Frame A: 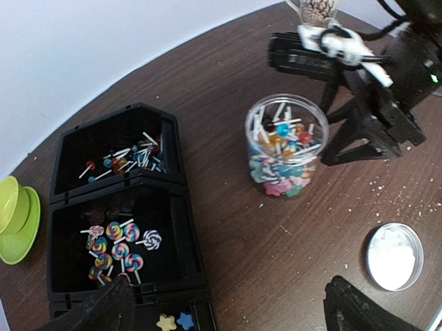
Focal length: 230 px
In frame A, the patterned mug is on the right.
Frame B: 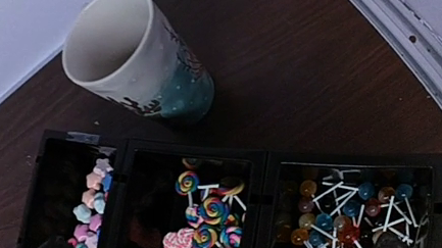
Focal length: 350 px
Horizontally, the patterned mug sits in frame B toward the left.
